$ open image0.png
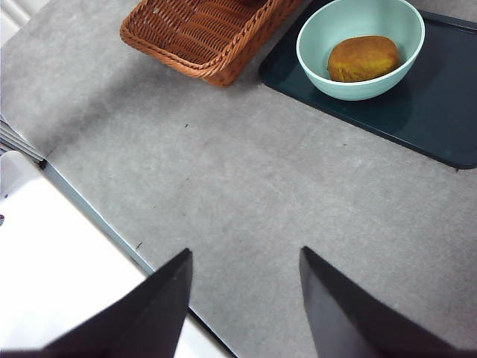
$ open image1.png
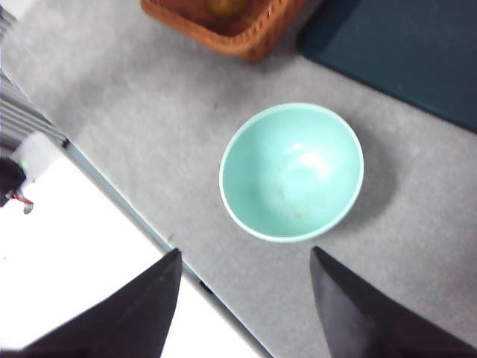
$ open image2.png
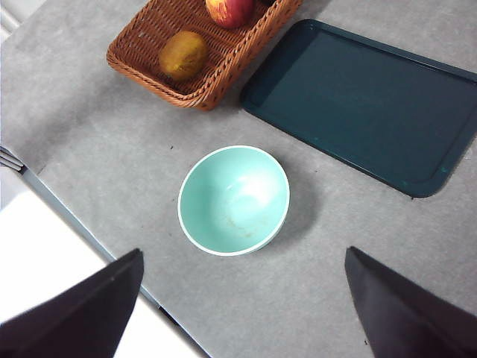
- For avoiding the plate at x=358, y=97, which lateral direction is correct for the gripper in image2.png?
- Left.
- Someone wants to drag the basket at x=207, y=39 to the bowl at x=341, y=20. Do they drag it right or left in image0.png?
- Right.
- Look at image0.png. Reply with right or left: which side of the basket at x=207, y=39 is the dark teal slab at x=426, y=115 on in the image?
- Right.
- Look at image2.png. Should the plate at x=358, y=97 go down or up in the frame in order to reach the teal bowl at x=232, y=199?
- Down.
